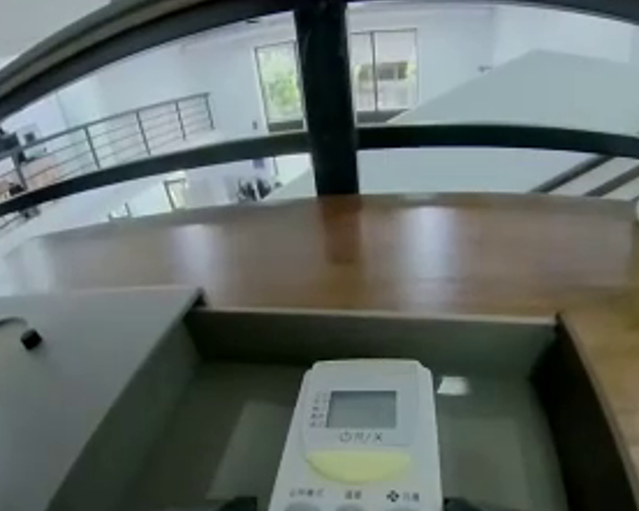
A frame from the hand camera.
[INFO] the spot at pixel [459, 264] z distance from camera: 9.9 in
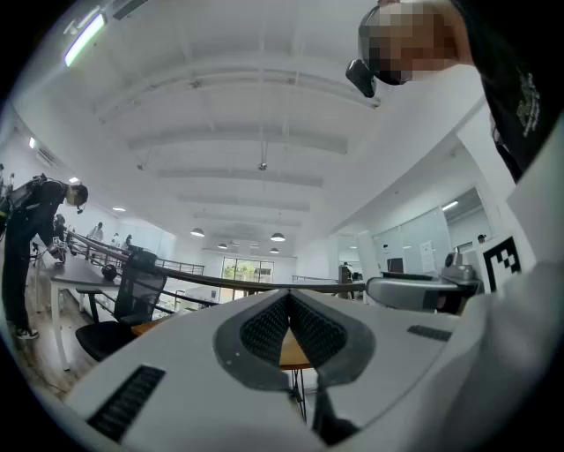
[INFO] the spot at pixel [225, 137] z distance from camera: 92.8 in
